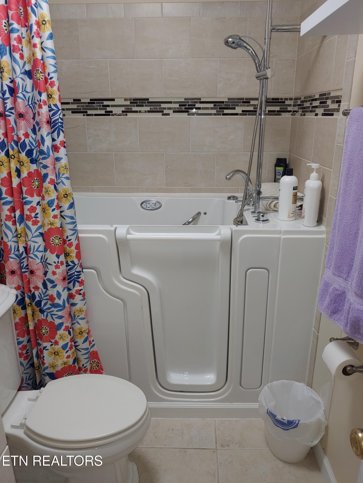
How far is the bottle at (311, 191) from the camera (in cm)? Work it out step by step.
Edges: (315, 163), (308, 227)
Actual size ≈ 28.1 cm
Size in pixels = √((315 − 308)² + (227 − 163)²) = 64 px
Focal length ≈ 350 px
Depth = focal length × actual size ÷ size in pixels = 350 × 28.1 ÷ 64 = 153.7 cm
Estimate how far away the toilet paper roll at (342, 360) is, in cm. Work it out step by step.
Edges: (329, 343), (348, 378)
Actual size ≈ 13.7 cm
Size in pixels = √((348 − 329)² + (378 − 343)²) = 40 px
Depth = focal length × actual size ÷ size in pixels = 350 × 13.7 ÷ 40 = 119.9 cm
